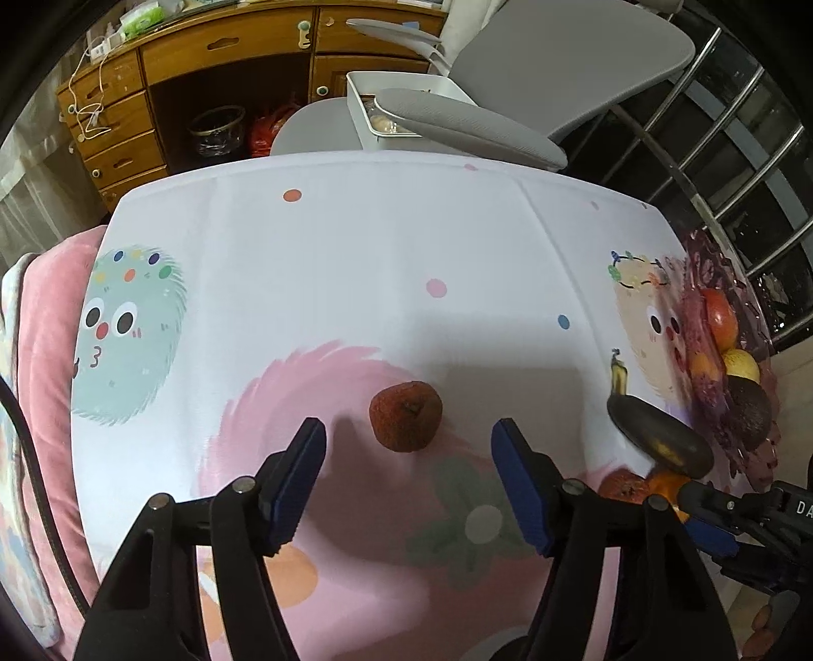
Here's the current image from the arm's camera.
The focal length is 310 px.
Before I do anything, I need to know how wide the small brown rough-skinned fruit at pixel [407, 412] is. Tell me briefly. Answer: roughly 0.030 metres
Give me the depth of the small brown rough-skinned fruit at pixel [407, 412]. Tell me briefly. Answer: I'd say 0.122 metres.
